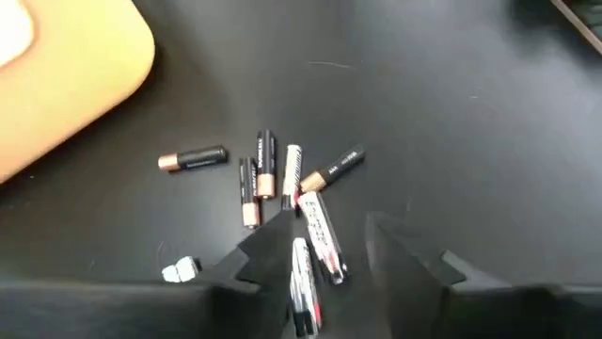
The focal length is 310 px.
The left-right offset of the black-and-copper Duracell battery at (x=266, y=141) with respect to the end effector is 1.3 inches to the left.
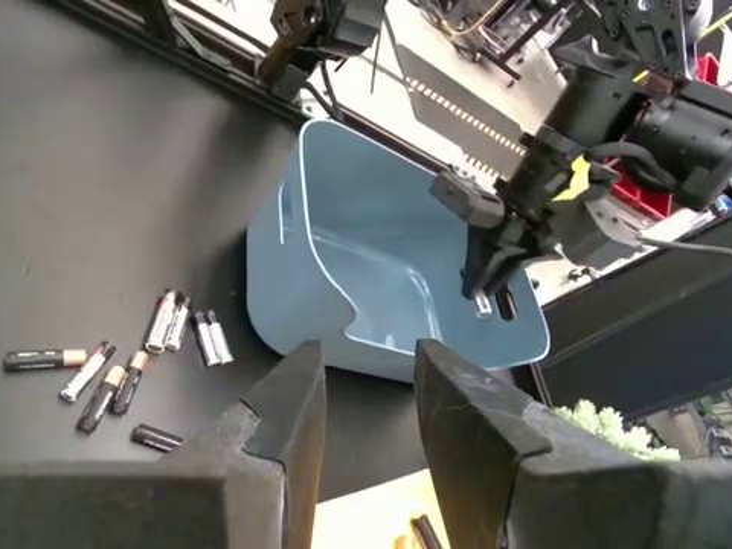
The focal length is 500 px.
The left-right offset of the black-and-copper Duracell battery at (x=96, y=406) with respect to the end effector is 5.8 inches to the left.
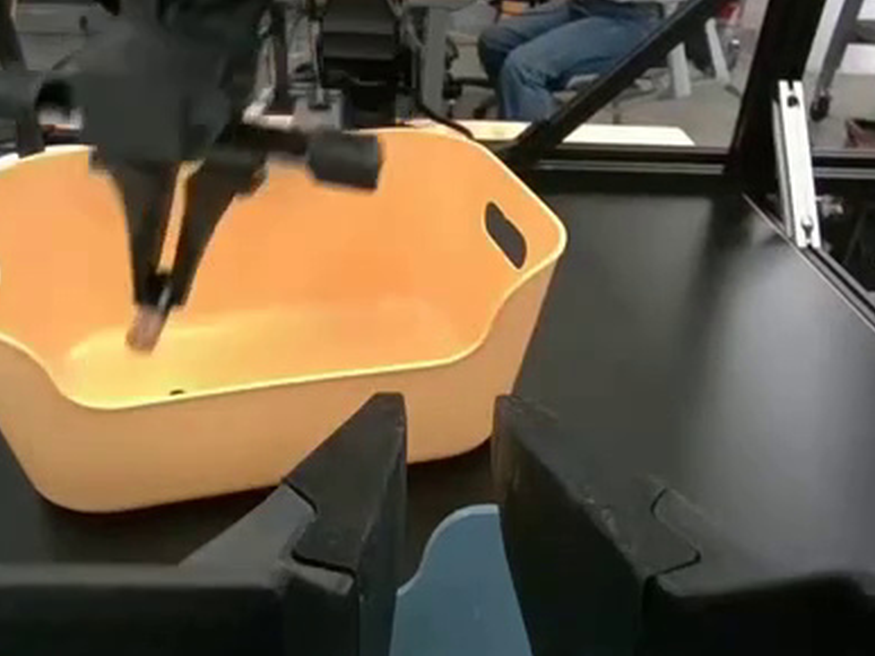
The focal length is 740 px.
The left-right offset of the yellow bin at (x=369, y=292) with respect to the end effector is 0.9 inches to the left.
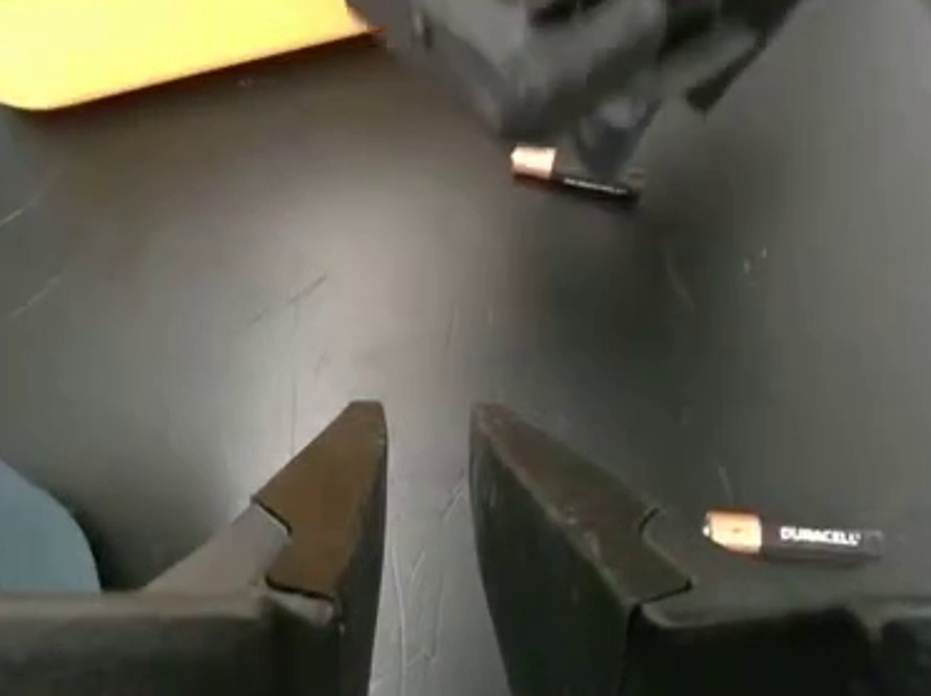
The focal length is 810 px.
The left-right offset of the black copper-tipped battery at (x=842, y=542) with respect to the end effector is 5.2 inches to the right.
